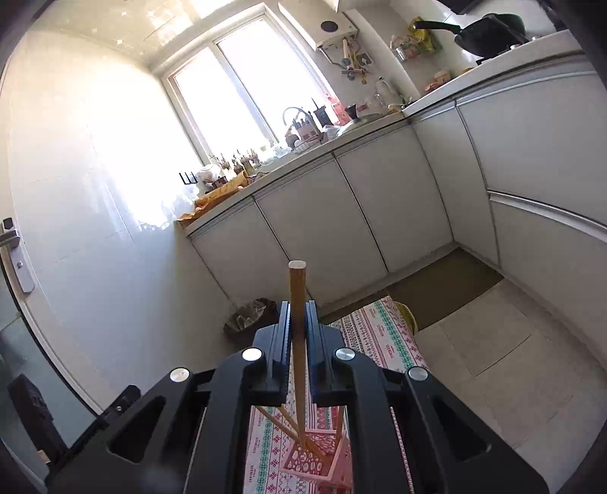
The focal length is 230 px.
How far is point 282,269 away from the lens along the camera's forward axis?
3.729ft

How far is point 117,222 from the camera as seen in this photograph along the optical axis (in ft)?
2.220

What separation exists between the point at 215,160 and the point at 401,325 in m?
1.627

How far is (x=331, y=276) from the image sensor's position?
3.727 ft

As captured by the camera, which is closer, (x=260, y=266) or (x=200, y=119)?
(x=260, y=266)

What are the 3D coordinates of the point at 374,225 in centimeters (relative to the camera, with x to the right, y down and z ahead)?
(34.8, -11.8, 104.4)

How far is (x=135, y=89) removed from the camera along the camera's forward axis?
982 mm

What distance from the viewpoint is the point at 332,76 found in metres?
1.277

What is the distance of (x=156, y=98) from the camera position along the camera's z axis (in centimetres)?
123.0

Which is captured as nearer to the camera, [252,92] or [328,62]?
[328,62]

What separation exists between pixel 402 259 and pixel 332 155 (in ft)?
1.993

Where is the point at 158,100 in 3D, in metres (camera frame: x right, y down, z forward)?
(-1.073, -1.145, 1.261)

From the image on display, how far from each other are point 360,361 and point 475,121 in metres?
0.768

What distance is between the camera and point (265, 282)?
3.813 feet

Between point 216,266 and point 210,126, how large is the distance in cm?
117.4

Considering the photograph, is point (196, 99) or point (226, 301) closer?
point (226, 301)

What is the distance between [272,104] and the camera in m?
1.495

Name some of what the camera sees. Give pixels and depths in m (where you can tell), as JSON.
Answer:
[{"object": "chopstick", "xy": [297, 303], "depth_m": 0.099}, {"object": "glossy white wall tiles", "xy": [95, 160]}]
